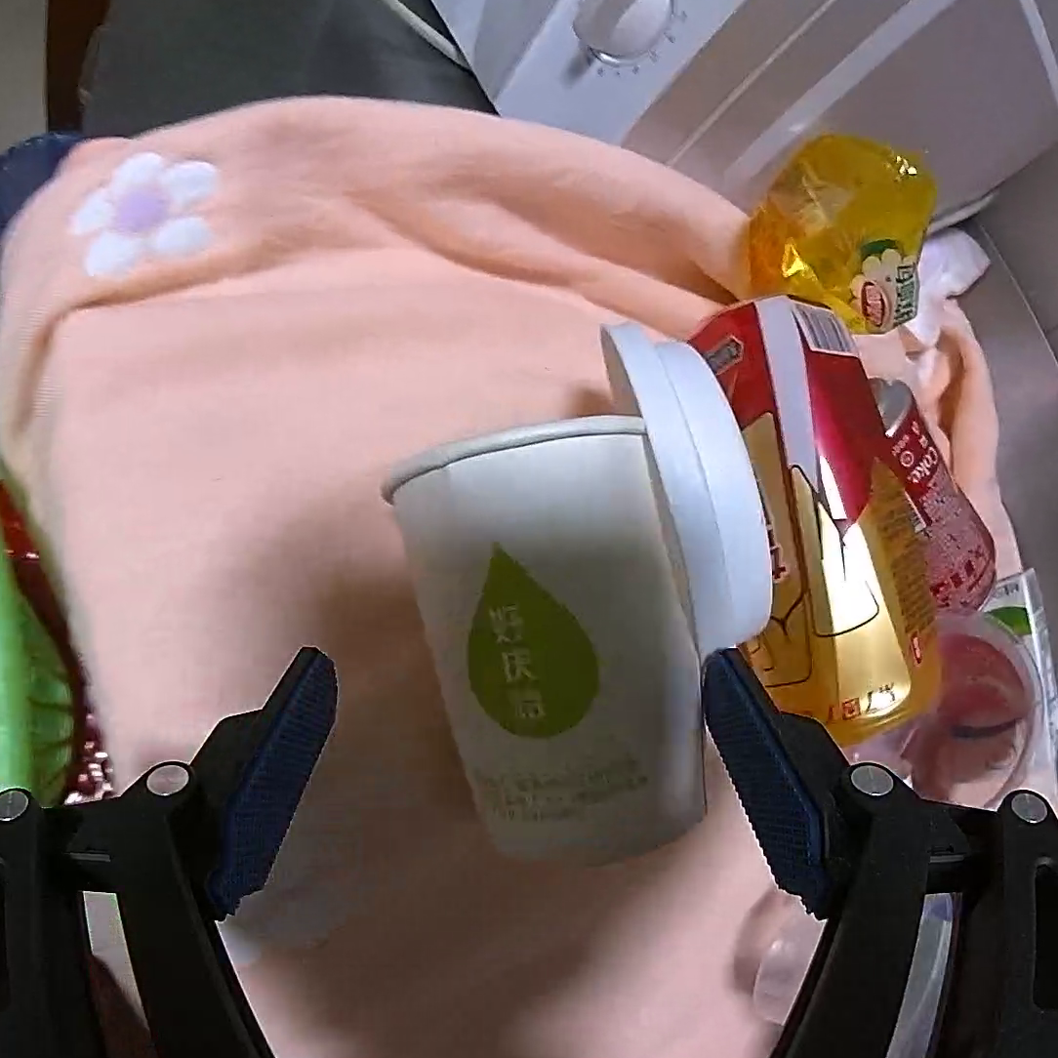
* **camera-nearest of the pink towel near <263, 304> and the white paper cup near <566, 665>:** the white paper cup
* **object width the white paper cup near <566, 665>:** 4.9 centimeters
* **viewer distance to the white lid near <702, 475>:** 11.0 centimeters
